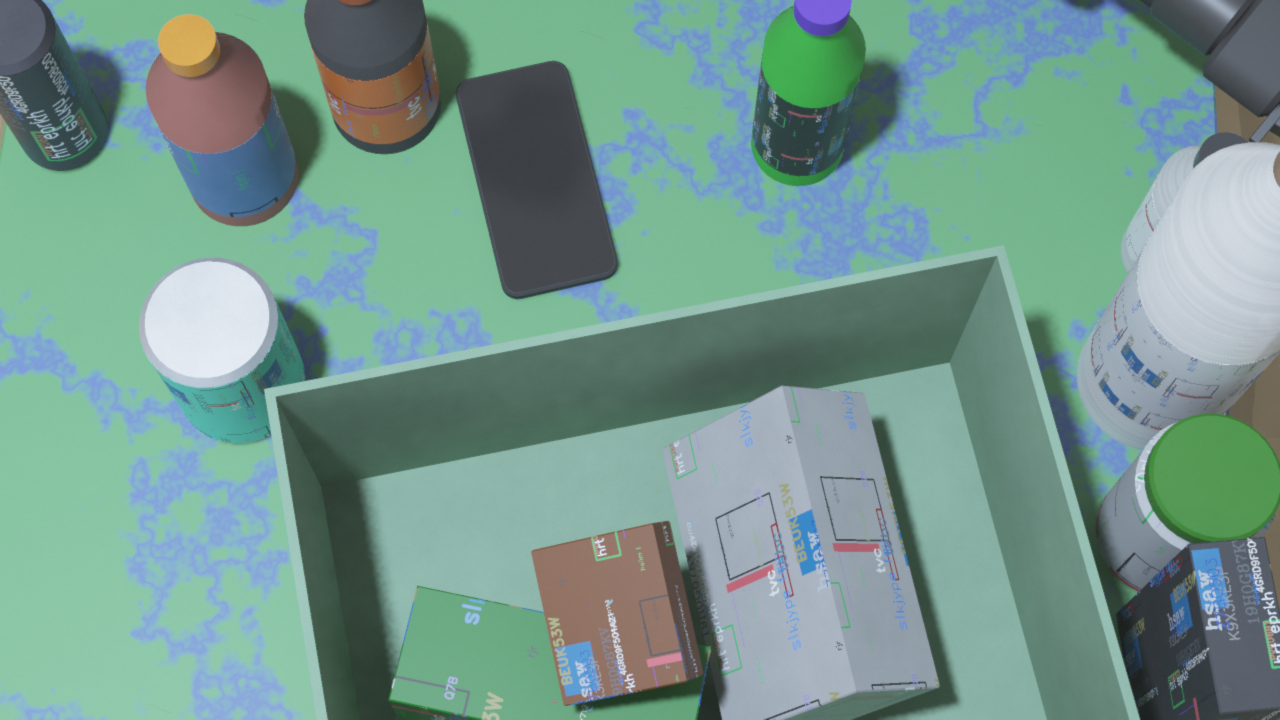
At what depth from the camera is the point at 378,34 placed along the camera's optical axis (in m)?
1.156

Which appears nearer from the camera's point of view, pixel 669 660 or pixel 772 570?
pixel 669 660

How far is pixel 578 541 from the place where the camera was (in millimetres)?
1048

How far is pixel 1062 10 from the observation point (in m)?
1.310

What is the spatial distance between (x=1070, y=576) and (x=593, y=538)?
9.40 inches

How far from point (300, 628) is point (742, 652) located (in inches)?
9.97

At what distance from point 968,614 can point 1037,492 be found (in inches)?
4.87

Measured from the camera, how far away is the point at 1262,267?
38.59 inches

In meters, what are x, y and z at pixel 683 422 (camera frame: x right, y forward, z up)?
(0.025, 1.217, -0.036)

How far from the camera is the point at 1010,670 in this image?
1171 mm

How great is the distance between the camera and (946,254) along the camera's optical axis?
1.256m

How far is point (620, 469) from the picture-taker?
1.208 meters

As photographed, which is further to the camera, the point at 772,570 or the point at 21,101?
the point at 21,101

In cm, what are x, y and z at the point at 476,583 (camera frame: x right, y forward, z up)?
(-9.2, 118.6, -12.6)

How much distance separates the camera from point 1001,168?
1.274 m

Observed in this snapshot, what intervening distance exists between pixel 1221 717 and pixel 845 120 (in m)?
0.398

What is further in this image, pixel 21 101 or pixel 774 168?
pixel 774 168
